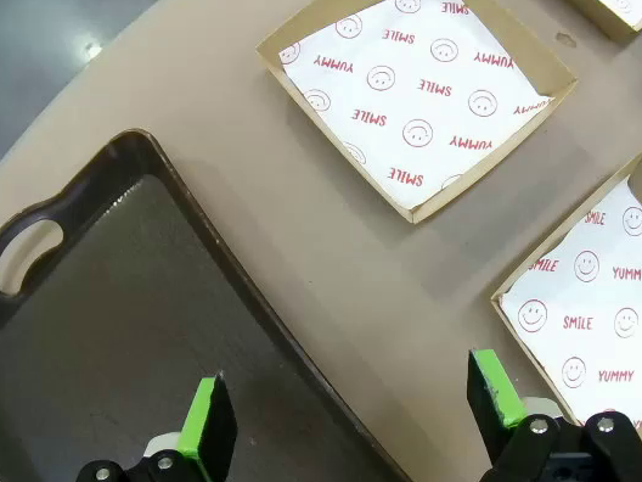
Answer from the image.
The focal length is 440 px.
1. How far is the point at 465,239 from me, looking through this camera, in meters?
0.238 meters from the camera.
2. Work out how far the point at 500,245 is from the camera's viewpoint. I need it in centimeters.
The camera is 23.4 centimeters from the point at 500,245.
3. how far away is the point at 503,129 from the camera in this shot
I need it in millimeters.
That's 241 millimeters.
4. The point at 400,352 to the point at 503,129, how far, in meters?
They're about 0.144 meters apart.
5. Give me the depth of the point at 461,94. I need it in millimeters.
Depth: 248 millimeters.
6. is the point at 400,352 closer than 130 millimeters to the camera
nope
